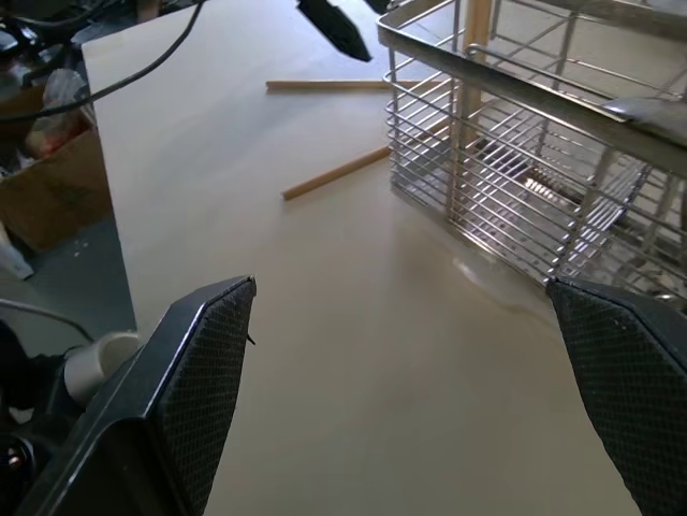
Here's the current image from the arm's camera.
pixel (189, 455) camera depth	2.5 inches
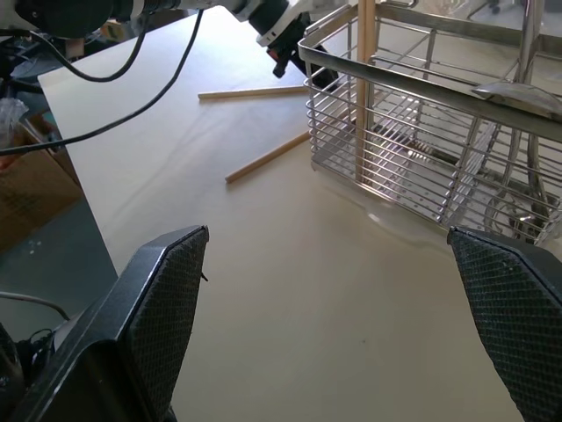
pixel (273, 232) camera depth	12.9 inches
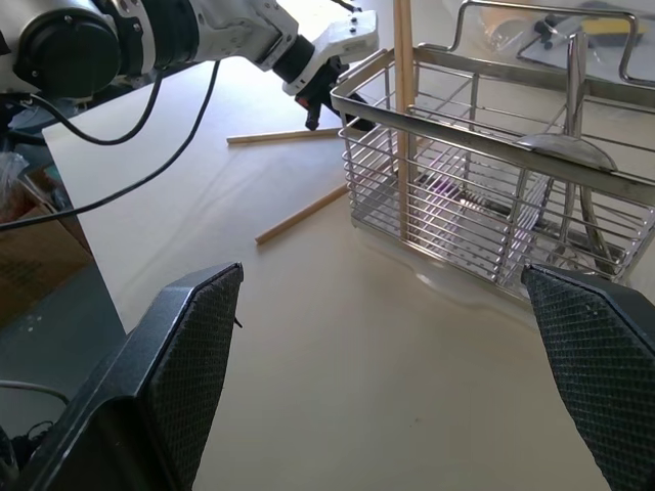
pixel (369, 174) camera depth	14.2 inches
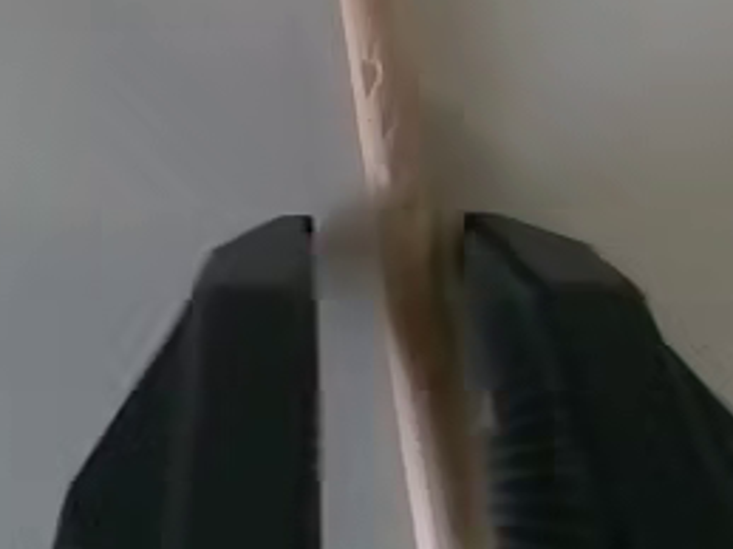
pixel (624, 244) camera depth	4.2 inches
